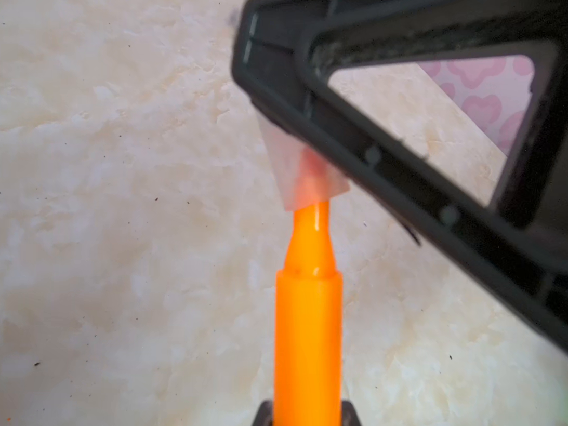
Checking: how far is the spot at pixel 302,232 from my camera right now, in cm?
about 7.2 cm
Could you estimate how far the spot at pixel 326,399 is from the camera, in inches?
about 2.7 in
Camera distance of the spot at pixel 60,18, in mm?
about 354 mm
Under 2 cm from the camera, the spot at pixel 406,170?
no
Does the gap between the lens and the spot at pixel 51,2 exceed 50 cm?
no
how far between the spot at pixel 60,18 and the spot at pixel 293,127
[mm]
about 395 mm
